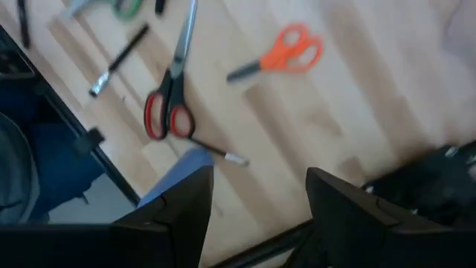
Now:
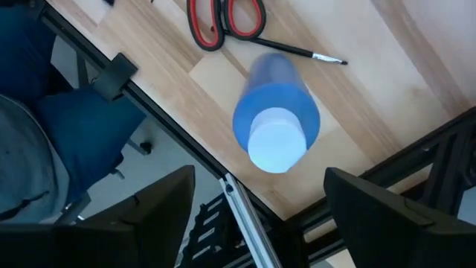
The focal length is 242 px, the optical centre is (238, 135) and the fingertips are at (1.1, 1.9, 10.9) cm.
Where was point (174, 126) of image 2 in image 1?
[122, 180]
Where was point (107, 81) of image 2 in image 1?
[81, 143]
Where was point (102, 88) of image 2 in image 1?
[76, 147]
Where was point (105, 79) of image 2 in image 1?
[80, 141]
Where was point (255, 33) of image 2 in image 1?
[188, 135]
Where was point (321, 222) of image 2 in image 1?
out of view
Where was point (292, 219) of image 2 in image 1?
out of view
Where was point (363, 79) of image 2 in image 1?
[260, 175]
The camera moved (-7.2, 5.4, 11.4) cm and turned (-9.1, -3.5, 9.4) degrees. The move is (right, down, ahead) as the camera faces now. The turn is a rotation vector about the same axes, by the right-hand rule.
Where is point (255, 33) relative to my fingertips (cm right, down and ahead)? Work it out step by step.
Same point in image 1: (188, 135)
Lens distortion: small
With the camera's turn undone = (188, 135) rotated by (9.1, 3.5, -9.4) degrees = (200, 104)
Parallax in y = 104 - 33 = 71 px
Pixels from centre = 104 - 135 = -31 px
Depth = (focal length · move down - pixels from centre · move ahead) / parallax = (242 · 5.4 - (-31) · 11.4) / 71 = (1306.8 - (-353.4)) / 71 = 1660.2 / 71 = 23.4 cm
Right of the camera = (x - centre x) · depth / focal length = (255 - 238) · 23.4 / 242 = 1.6 cm
Down from the camera = (y - centre y) · depth / focal length = (33 - 135) · 23.4 / 242 = -9.9 cm
Offset = (right, down, depth) - fingertips = (1.6, -9.9, 23.4) - (1.1, 1.9, 10.9) = (0.5, -11.8, 12.5) cm
Between the fingers? no
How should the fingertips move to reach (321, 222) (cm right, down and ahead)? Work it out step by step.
Same point in image 1: out of view, so can't triangulate
Depth by eye ≈ 31.5 cm
Right of the camera = (x - centre x) · depth / focal length = (321 - 238) · 31.5 / 242 = 10.8 cm
Down from the camera = (y - centre y) · depth / focal length = (222 - 135) · 31.5 / 242 = 11.3 cm
Offset = (right, down, depth) - fingertips = (10.8, 11.3, 31.5) - (1.1, 1.9, 10.9) = (9.7, 9.4, 20.6) cm
Between the fingers? no
